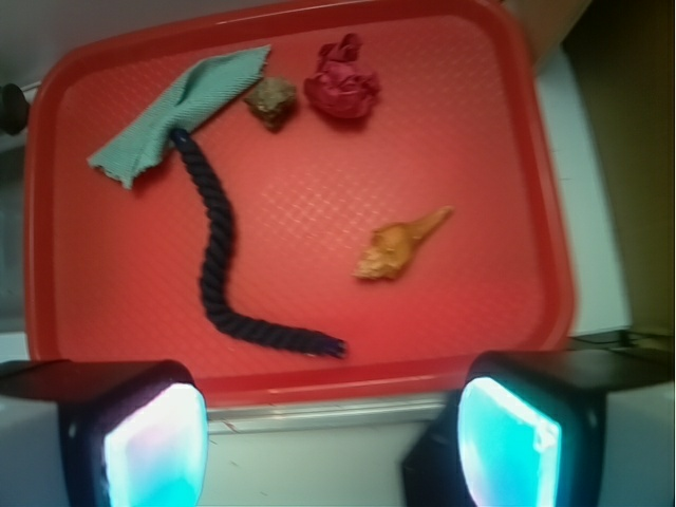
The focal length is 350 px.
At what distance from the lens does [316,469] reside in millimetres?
254

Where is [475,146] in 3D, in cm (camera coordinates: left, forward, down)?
(-11.8, 26.1, -8.6)

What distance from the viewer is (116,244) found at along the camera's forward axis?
28.2cm

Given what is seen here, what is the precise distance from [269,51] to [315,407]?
0.288 meters

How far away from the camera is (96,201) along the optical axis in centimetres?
28.8

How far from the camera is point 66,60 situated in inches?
11.56

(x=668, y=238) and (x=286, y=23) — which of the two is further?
(x=286, y=23)

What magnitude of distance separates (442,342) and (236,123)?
0.235 meters

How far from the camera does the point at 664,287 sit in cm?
21.4

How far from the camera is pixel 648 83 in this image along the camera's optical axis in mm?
196

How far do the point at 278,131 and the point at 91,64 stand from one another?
7.55 inches

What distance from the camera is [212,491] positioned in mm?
261

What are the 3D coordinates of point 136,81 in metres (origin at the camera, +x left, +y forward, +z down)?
(0.163, 0.296, -0.157)

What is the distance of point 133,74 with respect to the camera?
29.7 centimetres

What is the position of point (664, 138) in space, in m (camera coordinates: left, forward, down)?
(-0.218, 0.194, -0.076)

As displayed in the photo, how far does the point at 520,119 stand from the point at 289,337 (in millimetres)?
239

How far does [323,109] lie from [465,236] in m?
0.140

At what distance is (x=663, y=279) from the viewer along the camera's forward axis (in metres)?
0.214

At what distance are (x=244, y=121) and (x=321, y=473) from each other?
28.0cm

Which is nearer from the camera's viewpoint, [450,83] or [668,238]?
[668,238]
